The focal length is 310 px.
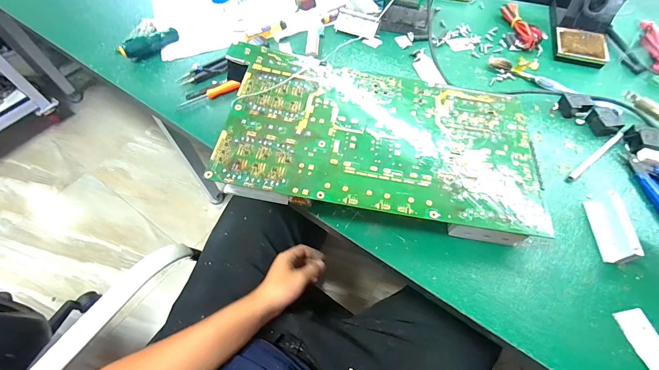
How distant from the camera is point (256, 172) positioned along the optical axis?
30.7cm

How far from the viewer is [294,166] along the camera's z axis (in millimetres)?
314

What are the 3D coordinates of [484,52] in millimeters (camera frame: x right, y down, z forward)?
(250, -214, 494)

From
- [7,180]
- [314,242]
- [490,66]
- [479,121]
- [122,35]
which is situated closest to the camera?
[479,121]

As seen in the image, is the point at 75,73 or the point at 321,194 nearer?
the point at 321,194

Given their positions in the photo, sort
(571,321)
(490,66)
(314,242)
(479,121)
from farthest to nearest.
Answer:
1. (314,242)
2. (490,66)
3. (479,121)
4. (571,321)

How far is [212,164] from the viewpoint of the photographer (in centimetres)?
30.6

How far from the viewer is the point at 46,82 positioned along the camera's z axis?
4.748ft

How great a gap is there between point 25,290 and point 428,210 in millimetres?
1419

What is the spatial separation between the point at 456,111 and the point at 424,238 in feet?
0.529

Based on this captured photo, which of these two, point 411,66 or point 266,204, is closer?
point 411,66

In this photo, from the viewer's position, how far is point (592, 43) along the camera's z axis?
478 millimetres

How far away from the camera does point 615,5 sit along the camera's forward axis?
1.553ft

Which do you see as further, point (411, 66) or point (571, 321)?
point (411, 66)

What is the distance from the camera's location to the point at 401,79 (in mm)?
394

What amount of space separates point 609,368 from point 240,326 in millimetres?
391

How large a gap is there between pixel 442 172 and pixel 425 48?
26.2 cm

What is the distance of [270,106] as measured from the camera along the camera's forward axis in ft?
1.148

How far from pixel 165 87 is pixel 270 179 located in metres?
0.264

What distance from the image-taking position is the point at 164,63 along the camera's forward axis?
478mm

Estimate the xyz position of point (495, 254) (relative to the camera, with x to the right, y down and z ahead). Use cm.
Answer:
(17.0, 7.1, 31.5)

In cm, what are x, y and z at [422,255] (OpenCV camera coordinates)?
(9.6, 7.3, 31.5)

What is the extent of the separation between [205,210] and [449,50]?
1012 mm
